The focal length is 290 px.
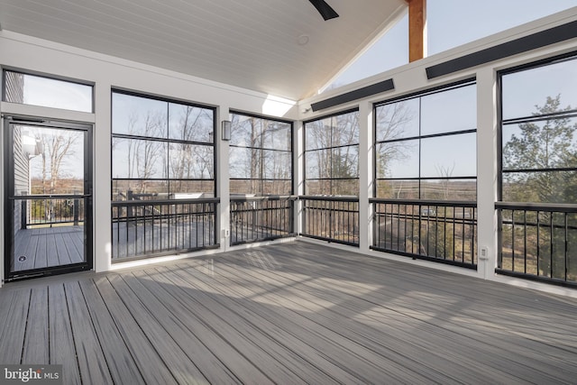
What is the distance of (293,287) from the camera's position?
3223mm

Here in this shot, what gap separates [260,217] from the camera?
18.5 ft

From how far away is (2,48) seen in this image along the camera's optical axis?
3.20 m

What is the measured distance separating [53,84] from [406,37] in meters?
4.83

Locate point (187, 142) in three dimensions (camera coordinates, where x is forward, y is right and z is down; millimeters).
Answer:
(4652, -1617, -797)

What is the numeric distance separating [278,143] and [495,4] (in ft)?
12.6

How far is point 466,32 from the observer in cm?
368

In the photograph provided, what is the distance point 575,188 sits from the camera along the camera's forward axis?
9.51 ft

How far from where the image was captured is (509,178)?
333cm

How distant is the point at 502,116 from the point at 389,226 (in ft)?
6.79

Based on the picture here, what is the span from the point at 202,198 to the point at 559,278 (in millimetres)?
4641

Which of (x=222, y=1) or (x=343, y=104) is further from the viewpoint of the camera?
(x=343, y=104)

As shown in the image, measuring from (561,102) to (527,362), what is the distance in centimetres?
268

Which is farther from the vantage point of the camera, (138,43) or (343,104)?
(343,104)

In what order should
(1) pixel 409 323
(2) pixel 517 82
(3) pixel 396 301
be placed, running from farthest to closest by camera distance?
(2) pixel 517 82, (3) pixel 396 301, (1) pixel 409 323

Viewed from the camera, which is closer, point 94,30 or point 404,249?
point 94,30

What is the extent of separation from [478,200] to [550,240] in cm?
77

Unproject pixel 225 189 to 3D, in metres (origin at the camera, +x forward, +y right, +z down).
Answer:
(4.94, -1.07, -0.05)

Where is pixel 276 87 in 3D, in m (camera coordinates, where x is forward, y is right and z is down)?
(5.40, -0.23, -1.95)

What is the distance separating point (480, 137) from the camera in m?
3.45

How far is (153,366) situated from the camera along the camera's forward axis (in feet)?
5.85

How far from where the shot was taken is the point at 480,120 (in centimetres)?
344

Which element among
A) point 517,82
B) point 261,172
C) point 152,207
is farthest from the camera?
point 261,172
